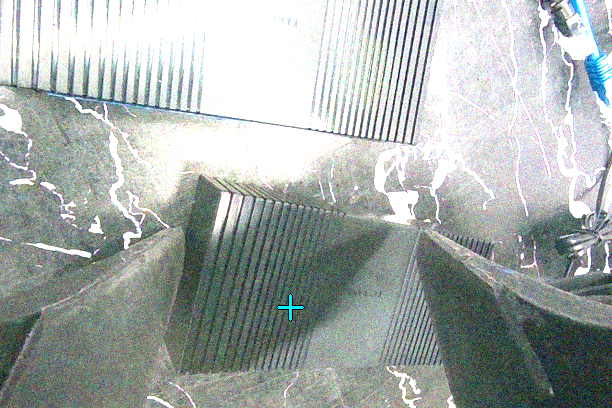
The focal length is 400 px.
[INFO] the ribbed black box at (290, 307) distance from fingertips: 2.6cm
